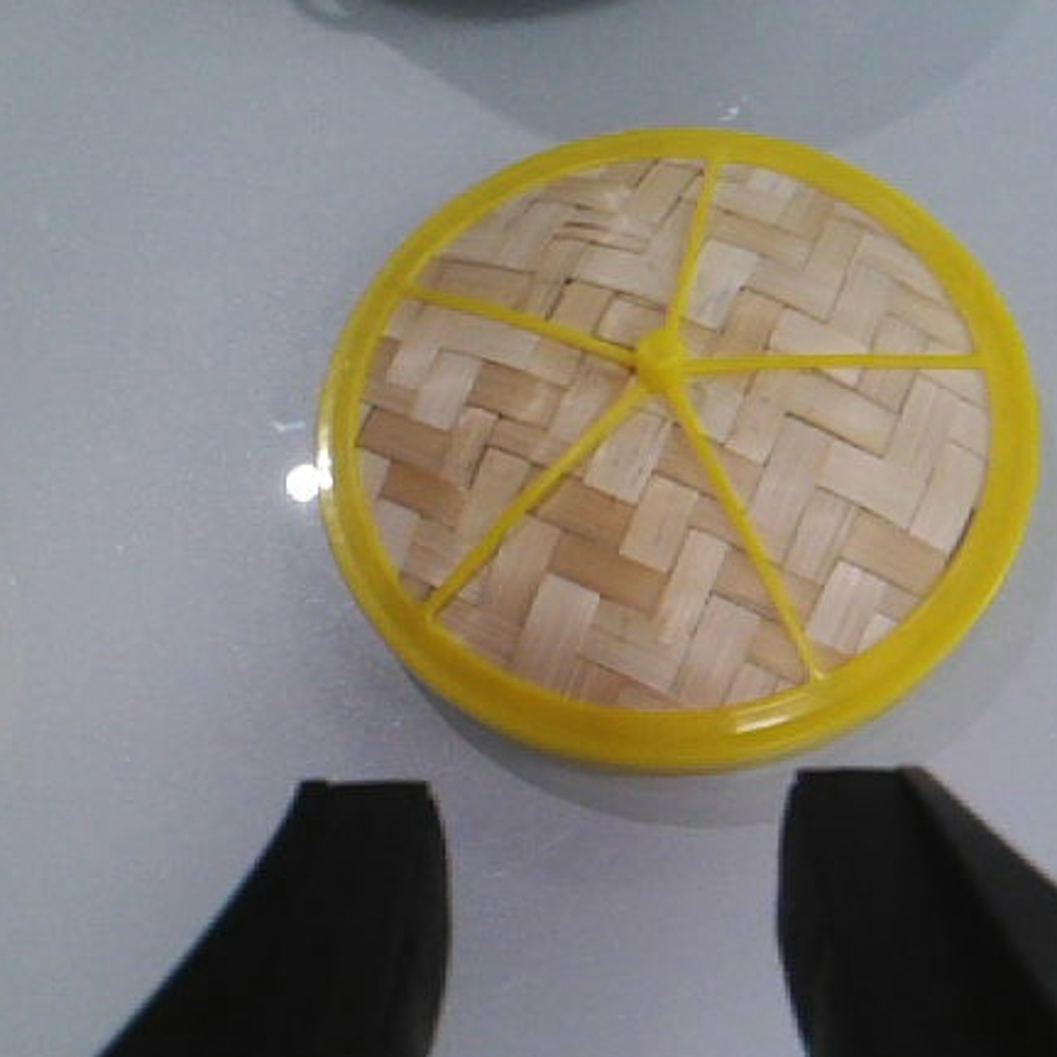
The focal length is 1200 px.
How wide does the woven lid at pixel (x=678, y=412) measure? (in cm) -> Maybe 21.9 centimeters.
What's the depth of the woven lid at pixel (x=678, y=412) in this frame? (in cm) -> 35.3 centimeters.
